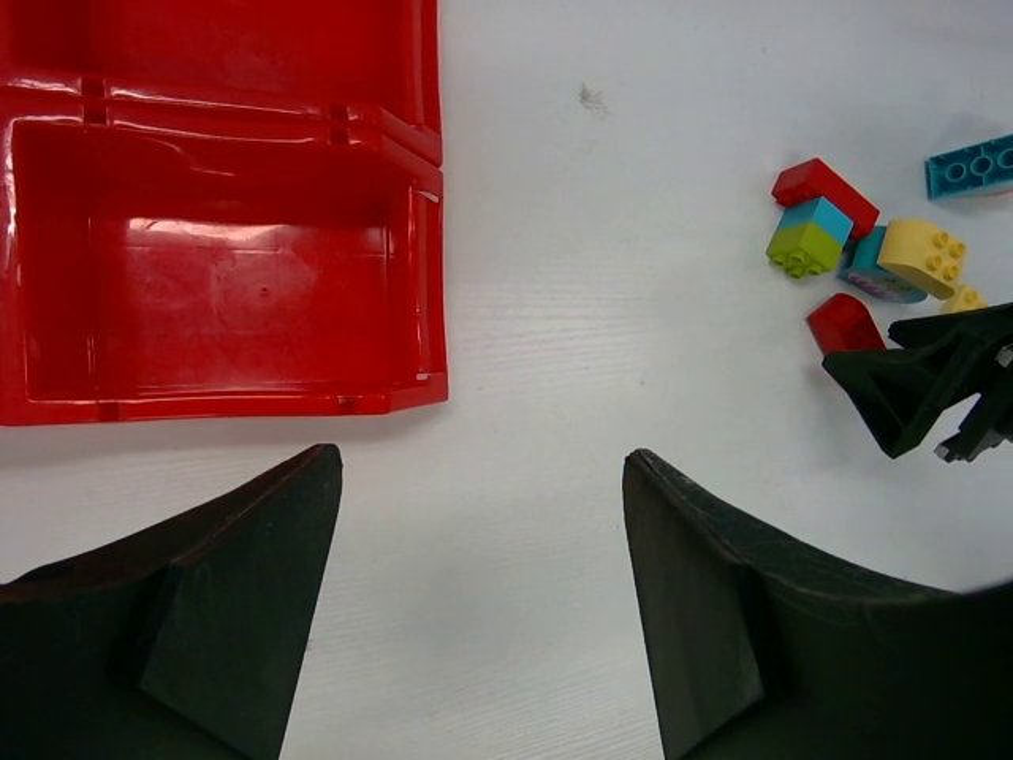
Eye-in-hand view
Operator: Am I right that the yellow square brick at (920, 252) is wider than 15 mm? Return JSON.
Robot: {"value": true}
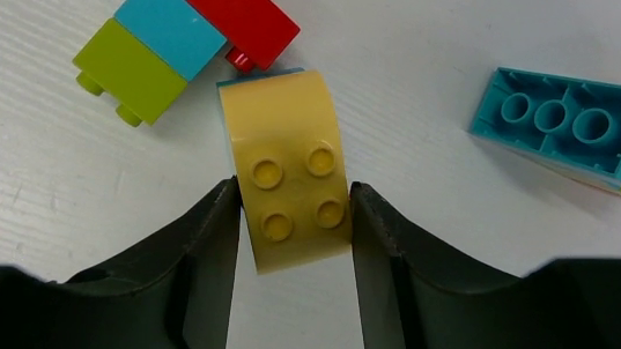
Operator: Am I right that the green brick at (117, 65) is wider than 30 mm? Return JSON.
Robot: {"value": false}
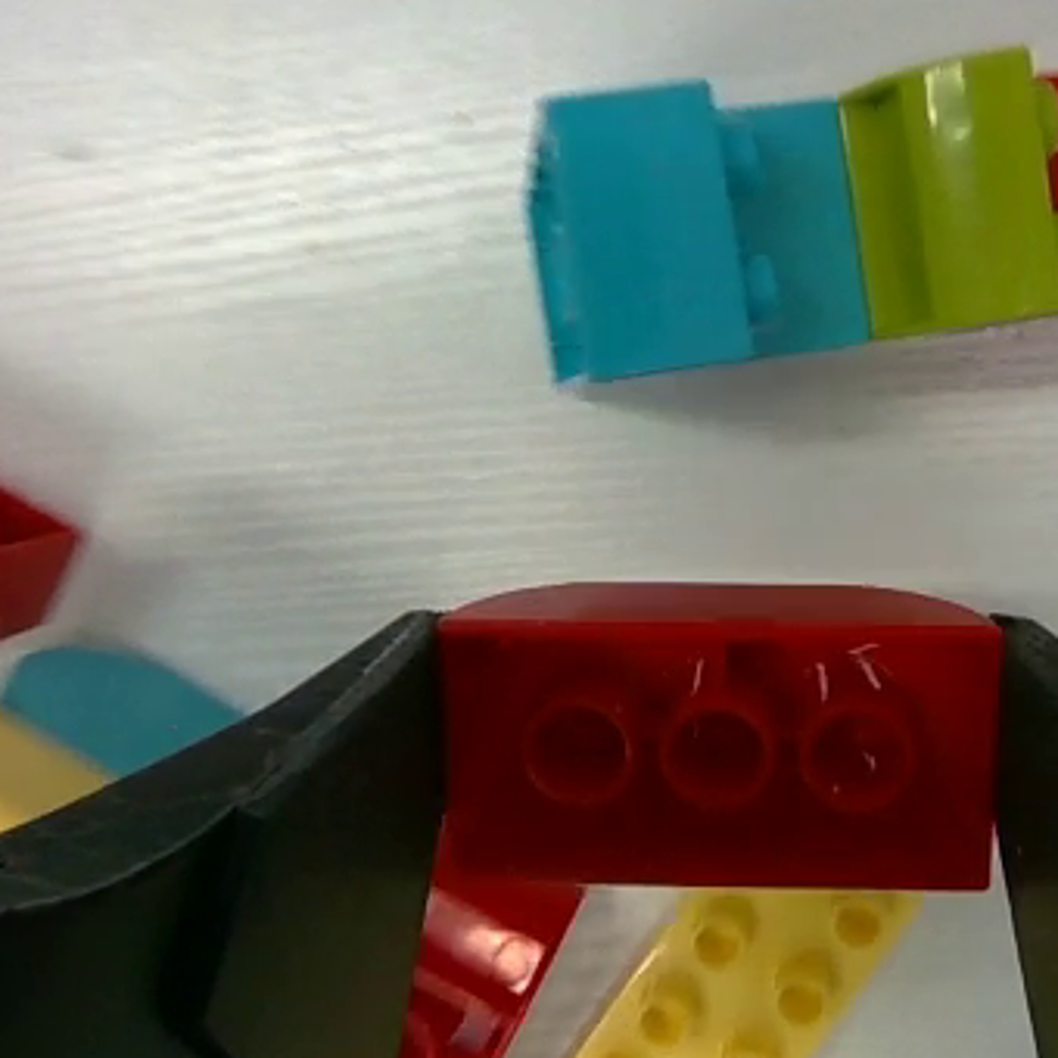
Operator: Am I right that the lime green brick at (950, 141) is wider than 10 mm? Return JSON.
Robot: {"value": true}
